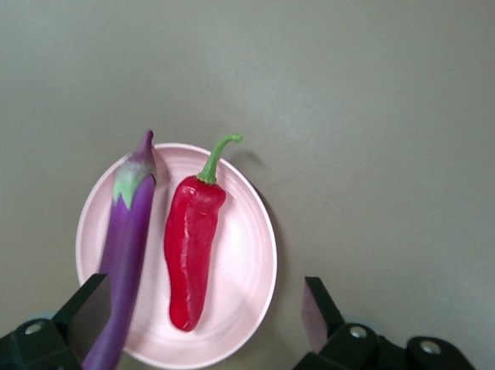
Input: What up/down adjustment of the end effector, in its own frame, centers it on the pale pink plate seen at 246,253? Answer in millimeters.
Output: 21 mm down
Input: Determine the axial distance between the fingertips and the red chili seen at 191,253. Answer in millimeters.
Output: 105 mm
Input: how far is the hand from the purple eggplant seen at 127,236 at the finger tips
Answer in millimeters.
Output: 134 mm
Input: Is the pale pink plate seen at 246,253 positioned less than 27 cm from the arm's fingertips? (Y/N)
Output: Y
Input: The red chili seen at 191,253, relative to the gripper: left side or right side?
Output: left
